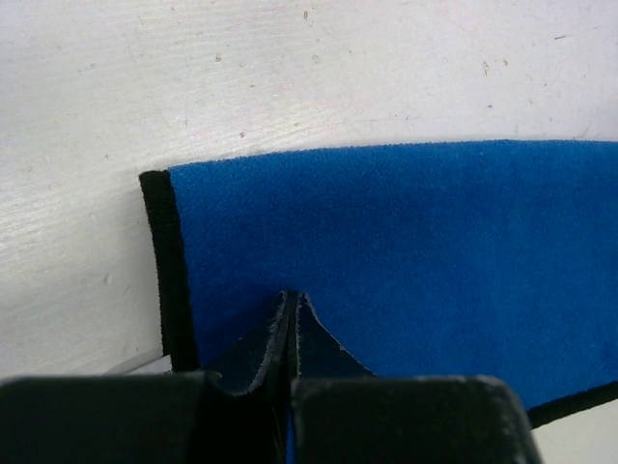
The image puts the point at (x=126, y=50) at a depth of one hundred thirty-six millimetres.
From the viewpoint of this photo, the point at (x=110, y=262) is one hundred thirty-four millimetres away.
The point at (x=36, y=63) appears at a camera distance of one hundred twenty-six millimetres.
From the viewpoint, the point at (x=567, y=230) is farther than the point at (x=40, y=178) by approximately eighty-five millimetres.
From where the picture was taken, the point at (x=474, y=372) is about one hundred ninety-one millimetres away.
